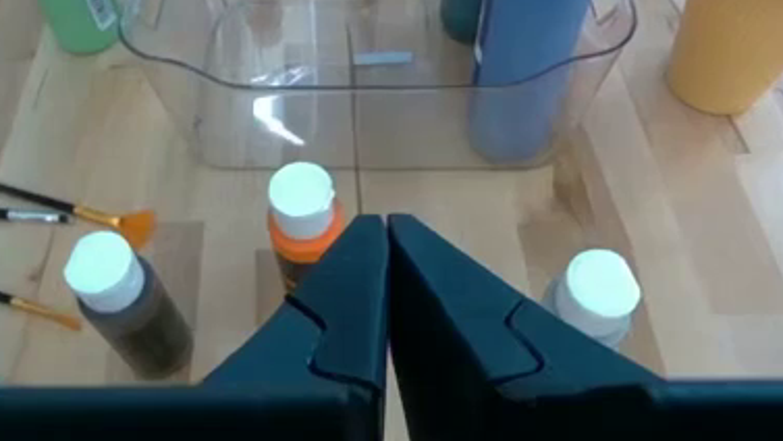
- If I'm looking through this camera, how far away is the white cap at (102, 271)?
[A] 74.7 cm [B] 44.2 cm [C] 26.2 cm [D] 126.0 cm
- C
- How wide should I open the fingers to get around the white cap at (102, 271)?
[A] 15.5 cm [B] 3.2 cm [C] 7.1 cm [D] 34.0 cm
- B
